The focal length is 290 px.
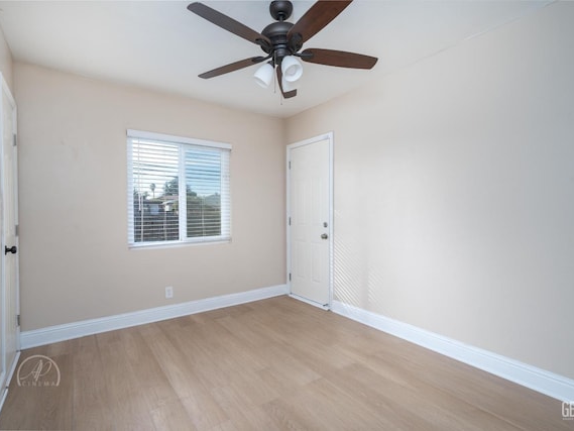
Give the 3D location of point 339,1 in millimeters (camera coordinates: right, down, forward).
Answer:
(237, -973, 1323)

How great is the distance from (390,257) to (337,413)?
5.22 ft

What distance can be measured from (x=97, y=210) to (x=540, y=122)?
3796mm

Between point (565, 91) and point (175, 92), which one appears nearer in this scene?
point (565, 91)

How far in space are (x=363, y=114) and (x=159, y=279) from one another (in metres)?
2.93

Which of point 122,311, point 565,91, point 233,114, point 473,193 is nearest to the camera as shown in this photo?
point 565,91

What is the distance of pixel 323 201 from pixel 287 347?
5.94ft

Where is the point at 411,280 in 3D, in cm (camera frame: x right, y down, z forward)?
(118, 61, 279)

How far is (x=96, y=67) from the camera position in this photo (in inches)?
103

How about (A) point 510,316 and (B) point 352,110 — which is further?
(B) point 352,110

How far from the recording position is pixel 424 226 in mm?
2678

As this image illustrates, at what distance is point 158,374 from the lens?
85.2 inches

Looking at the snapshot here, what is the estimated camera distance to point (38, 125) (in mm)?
2592

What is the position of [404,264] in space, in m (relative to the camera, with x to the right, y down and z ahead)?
(1.13, 0.48, 2.84)

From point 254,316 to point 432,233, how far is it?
2101mm

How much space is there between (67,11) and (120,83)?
1.10 m

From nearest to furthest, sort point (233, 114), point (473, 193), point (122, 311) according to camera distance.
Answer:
point (473, 193)
point (122, 311)
point (233, 114)

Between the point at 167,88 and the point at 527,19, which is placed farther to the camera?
the point at 167,88

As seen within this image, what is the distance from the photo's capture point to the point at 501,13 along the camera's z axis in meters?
2.04

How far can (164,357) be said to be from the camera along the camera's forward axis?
2.42 metres

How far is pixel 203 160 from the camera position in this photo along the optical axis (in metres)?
3.58

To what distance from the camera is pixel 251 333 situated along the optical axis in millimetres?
2914

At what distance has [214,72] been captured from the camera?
2047 mm
